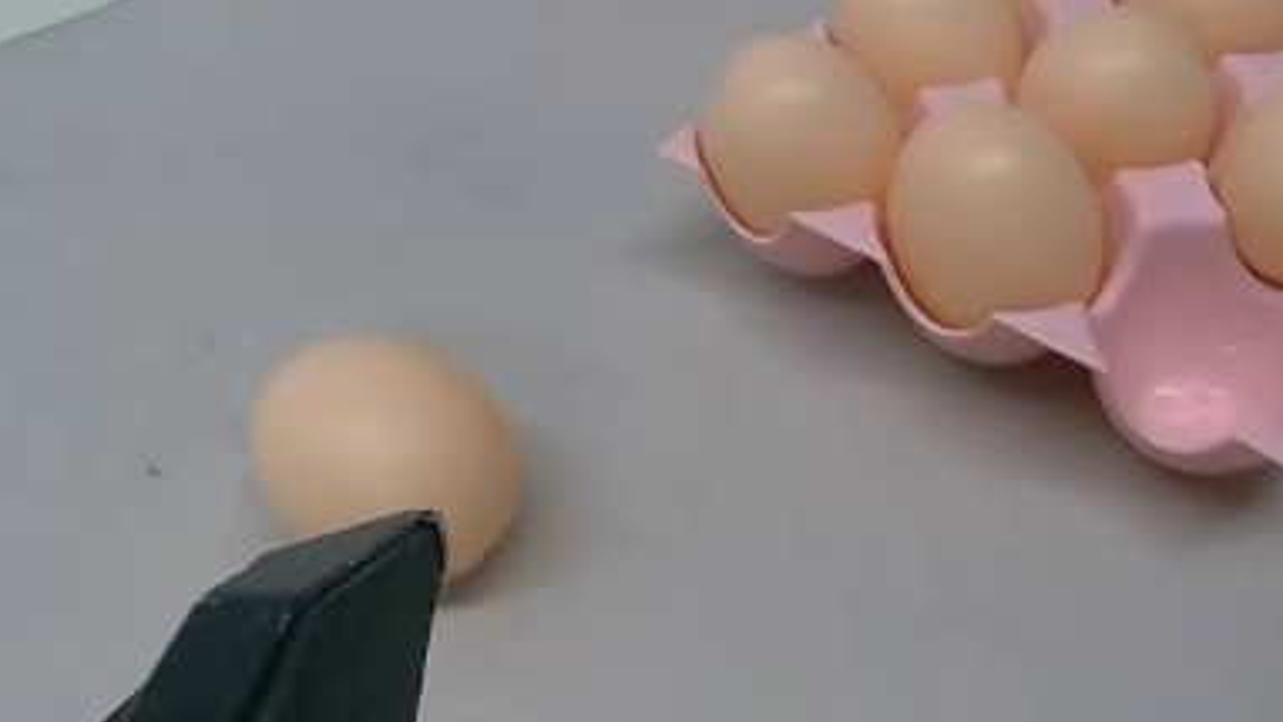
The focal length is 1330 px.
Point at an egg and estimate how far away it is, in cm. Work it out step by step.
Position in the image: (374, 428)
Edge pixels: (253, 408), (521, 484)
Size in the image = √((521 - 253)² + (484 - 408)²) = 279 px
Actual size ≈ 4.2 cm
Distance from the camera = focal length × actual size / size in the image = 1330 × 4.2 / 279 = 20.0 cm
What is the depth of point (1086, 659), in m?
0.20
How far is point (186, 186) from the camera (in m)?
0.28
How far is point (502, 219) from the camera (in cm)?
27.8
